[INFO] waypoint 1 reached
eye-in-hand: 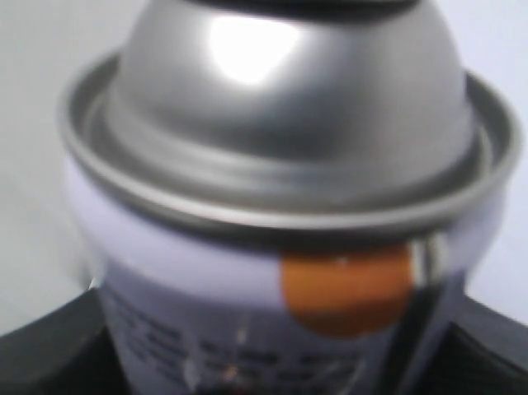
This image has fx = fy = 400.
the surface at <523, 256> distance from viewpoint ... 16.2 cm.
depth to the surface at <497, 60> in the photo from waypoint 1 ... 17.8 cm.
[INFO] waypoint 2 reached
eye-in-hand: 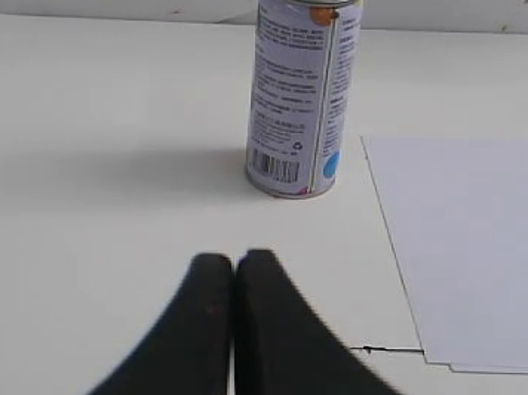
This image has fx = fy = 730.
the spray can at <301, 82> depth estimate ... 41.6 cm.
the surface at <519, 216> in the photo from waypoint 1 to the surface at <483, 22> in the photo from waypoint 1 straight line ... 8.9 cm.
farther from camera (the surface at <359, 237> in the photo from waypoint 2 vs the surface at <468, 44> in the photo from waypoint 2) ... The surface at <468, 44> in the photo from waypoint 2.
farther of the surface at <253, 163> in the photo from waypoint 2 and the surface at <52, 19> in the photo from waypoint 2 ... The surface at <52, 19> in the photo from waypoint 2.
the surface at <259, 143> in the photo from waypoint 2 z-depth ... 45.0 cm.
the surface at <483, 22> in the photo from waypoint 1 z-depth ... 18.5 cm.
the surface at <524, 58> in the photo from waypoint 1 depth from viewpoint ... 17.0 cm.
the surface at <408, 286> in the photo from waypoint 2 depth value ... 40.5 cm.
